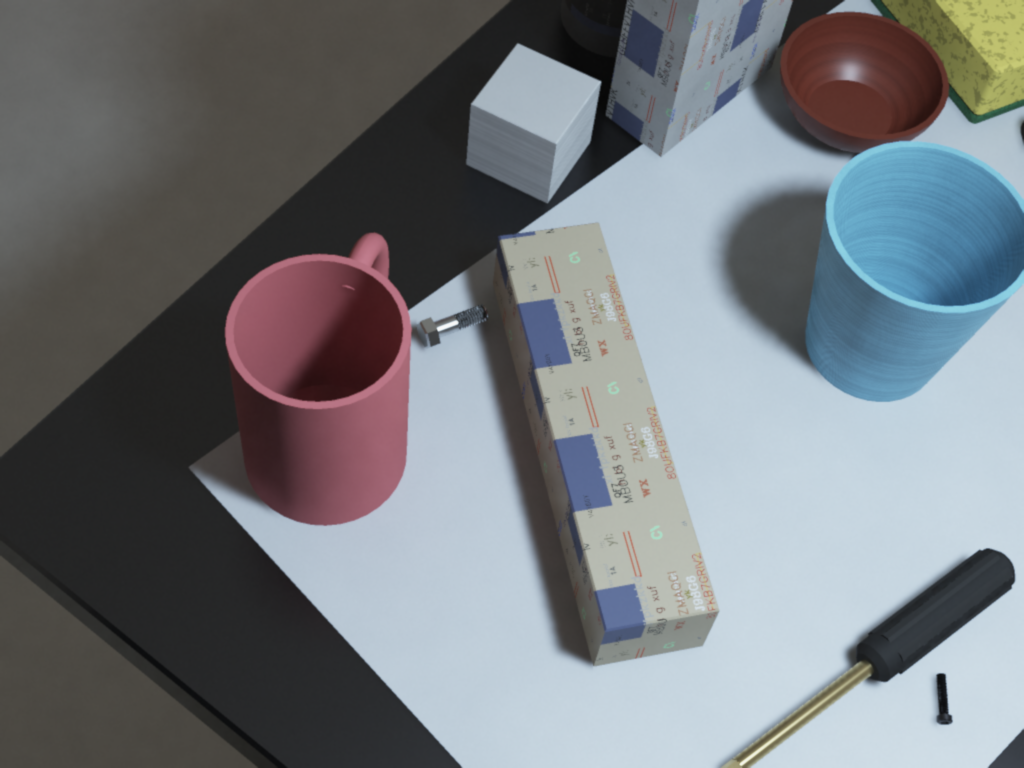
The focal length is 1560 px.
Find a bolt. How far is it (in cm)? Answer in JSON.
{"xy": [943, 701], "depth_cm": 62.2}
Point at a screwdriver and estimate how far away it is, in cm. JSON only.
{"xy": [902, 640], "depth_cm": 61.9}
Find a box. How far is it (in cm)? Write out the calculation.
Location: (602, 447)
Endpoints: (549, 229), (660, 653)
Span in pixels = sqrt((660 - 549)^2 + (653 - 229)^2) = 438 px
True span: about 19.2 cm
Depth = focal length * true span / span in pixels = 1560 * 19.2 / 438 = 68.4 cm
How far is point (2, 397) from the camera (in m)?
1.553
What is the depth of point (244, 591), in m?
0.631
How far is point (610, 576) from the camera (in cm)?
60.3
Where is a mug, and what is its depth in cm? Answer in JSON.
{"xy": [321, 357], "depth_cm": 65.8}
